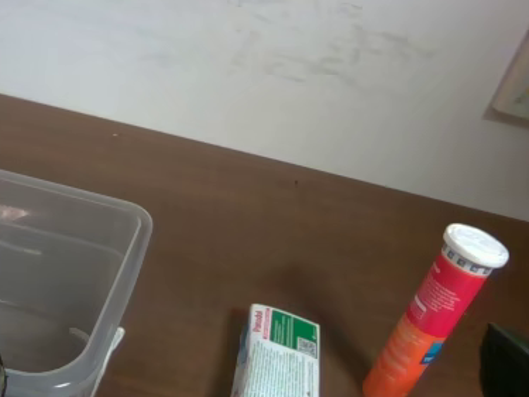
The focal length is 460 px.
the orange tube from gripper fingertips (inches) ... 8.5
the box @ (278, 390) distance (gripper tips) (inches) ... 7.5
